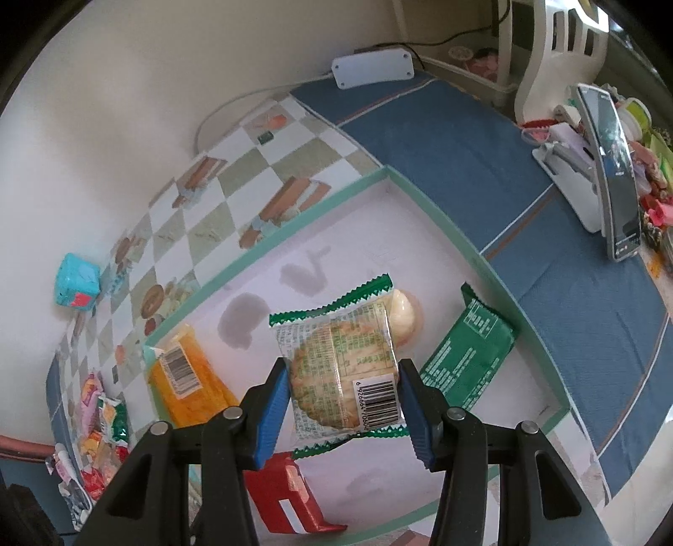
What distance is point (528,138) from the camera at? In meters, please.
Roughly 0.197 meters.
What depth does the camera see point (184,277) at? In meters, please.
Roughly 0.251 meters.
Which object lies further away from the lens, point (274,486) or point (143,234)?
Point (143,234).
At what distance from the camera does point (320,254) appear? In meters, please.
Roughly 0.212 meters.
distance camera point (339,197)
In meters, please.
Roughly 0.199 meters.
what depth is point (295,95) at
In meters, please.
Roughly 0.314 meters.
